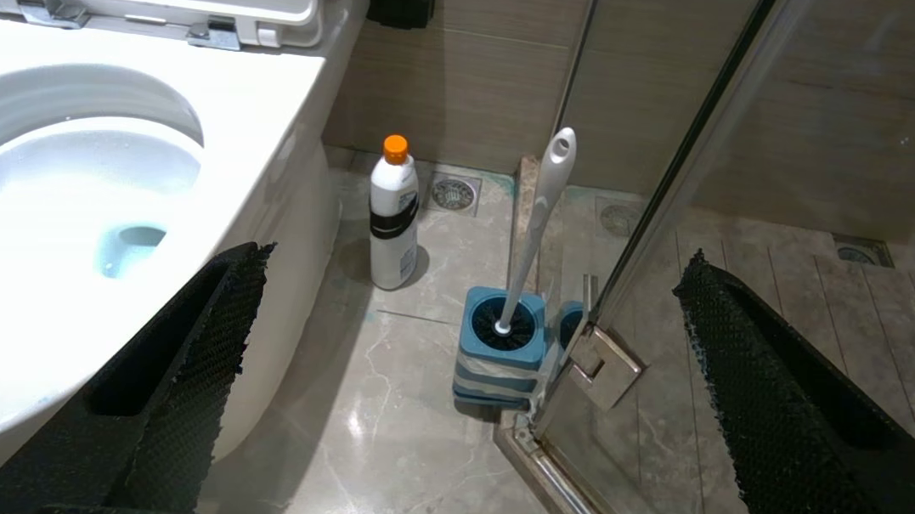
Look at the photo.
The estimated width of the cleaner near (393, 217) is 3in.
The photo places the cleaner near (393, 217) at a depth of 30in.
